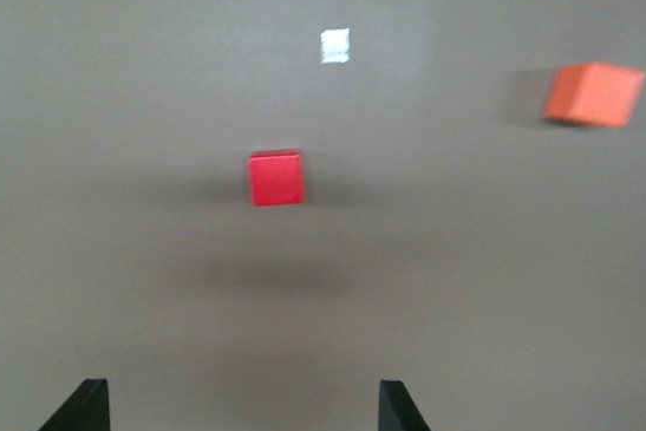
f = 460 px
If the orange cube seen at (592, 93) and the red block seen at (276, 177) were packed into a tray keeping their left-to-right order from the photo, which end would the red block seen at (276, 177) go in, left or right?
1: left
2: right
1
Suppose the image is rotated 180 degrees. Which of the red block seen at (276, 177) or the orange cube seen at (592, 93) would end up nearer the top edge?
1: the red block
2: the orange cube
1
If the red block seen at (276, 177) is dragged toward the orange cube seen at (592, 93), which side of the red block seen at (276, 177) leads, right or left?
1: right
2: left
1
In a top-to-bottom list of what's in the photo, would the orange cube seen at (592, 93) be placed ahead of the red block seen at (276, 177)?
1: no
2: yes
2
